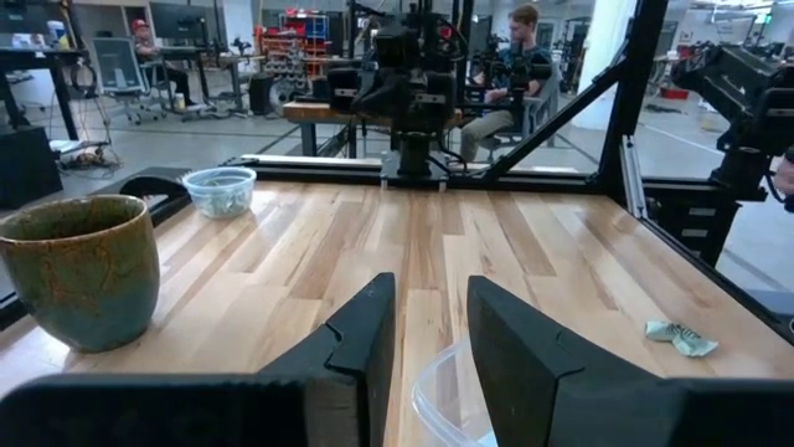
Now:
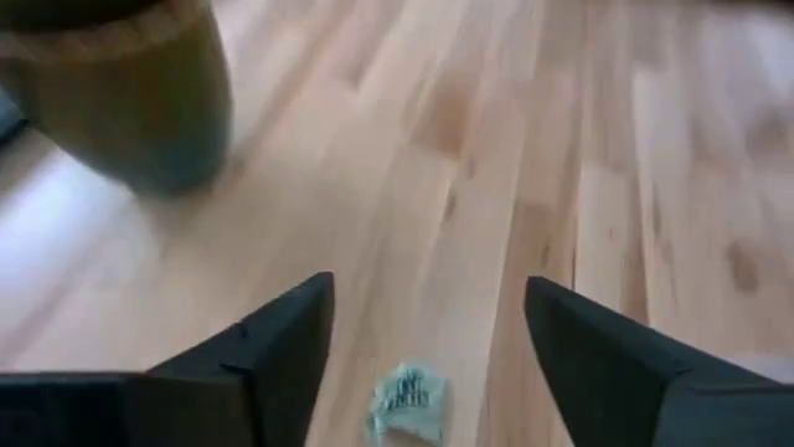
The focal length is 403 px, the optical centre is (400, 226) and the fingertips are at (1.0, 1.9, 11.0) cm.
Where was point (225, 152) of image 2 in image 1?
[151, 316]
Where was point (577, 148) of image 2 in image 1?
[406, 281]
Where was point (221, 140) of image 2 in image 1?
[150, 308]
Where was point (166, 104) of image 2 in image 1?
[120, 272]
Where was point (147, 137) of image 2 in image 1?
[105, 293]
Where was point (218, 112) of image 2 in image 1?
[152, 286]
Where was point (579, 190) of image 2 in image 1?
[407, 302]
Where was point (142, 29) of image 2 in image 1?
[114, 229]
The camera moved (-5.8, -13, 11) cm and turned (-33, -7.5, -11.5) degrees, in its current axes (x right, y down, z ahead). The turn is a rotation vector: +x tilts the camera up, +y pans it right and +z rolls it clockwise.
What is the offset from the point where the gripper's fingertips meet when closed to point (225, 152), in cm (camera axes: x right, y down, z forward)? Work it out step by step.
In image 1: (151, 316)
Lens distortion: small
Without the rotation = (151, 316) rotated by (33, 7.5, 11.5) degrees = (215, 31)
Disparity in y = 31 - 152 = -121 px
Pixels from centre = 31 - 226 = -195 px
Depth = (focal length * move down - pixels from centre * move ahead) / disparity = (403 * (-13) - (-195) * 11) / (-121) = (-5239 - (-2145)) / (-121) = -3094 / (-121) = 25.6 cm
Right of the camera = (x - centre x) * depth / focal length = (225 - 400) * 25.6 / 403 = -11.1 cm
Down from the camera = (y - centre y) * depth / focal length = (152 - 226) * 25.6 / 403 = -4.7 cm
From the fingertips = (right, down, depth) - fingertips = (-11.1, -4.7, 25.6) - (1.0, 1.9, 11.0) = (-12.1, -6.6, 14.6) cm
Between the fingers? no
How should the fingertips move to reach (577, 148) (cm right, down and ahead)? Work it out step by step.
In image 1: (406, 281)
Lens distortion: small
Without the rotation = (406, 281) rotated by (33, 7.5, 11.5) degrees = (477, 43)
Disparity in y = 43 - 148 = -105 px
Pixels from centre = 43 - 226 = -183 px
Depth = (focal length * move down - pixels from centre * move ahead) / disparity = (403 * (-13) - (-183) * 11) / (-105) = (-5239 - (-2013)) / (-105) = -3226 / (-105) = 30.7 cm
Right of the camera ≈ 13.7 cm
Down from the camera ≈ -6.0 cm
From the fingertips = (right, down, depth) - fingertips = (13.7, -6.0, 30.7) - (1.0, 1.9, 11.0) = (12.7, -7.9, 19.7) cm
Between the fingers? no
